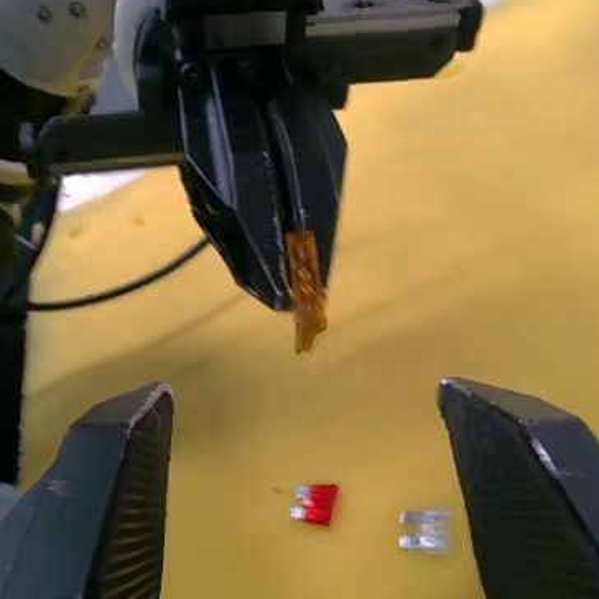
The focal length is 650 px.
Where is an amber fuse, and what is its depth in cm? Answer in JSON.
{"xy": [303, 305], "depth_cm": 11.8}
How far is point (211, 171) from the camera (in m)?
0.138
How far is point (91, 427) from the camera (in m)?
0.077
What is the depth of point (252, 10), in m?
0.151
